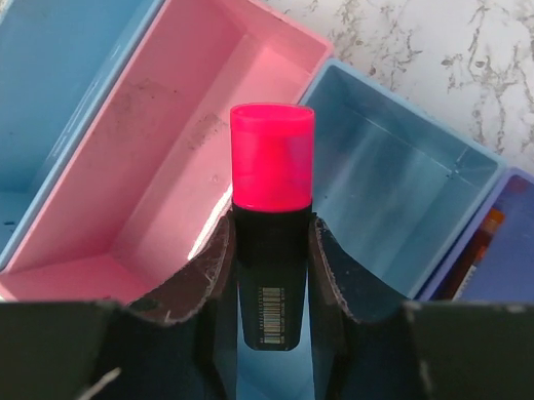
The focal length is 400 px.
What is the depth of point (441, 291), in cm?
19.5
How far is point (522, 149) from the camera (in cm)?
20.1
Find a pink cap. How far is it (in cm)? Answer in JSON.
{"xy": [270, 133], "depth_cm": 11.8}
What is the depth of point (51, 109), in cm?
24.1
